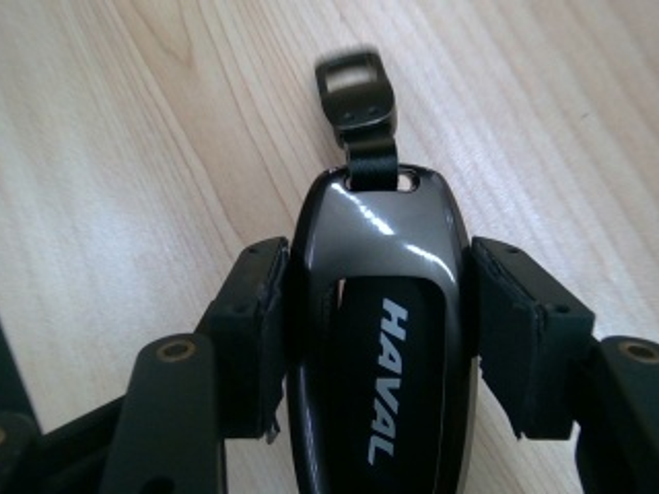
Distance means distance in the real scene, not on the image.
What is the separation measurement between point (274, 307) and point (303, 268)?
14 mm

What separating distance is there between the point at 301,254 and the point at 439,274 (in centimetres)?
2.9

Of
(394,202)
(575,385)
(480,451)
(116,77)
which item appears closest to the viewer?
(575,385)

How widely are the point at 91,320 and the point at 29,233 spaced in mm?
39

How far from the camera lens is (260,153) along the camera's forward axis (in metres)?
0.149

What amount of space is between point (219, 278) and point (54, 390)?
6.8 centimetres

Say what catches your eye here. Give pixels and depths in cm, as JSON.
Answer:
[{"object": "key fob", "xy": [379, 340], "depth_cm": 8.8}]

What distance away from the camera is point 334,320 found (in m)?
0.090

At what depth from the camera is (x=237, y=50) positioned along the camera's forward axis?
0.503 ft

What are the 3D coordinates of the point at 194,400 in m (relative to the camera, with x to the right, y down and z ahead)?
(-0.018, 0.020, 0.059)

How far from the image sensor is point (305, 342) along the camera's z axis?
89 mm

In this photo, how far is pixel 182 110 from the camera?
15.4 cm

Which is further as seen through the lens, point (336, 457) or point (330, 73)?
point (330, 73)

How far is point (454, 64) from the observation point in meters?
0.143

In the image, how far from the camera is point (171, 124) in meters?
0.154

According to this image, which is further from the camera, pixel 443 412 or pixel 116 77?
pixel 116 77

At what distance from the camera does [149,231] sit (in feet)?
0.498

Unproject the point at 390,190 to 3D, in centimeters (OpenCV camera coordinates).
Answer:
(1.3, -1.2, 9.7)
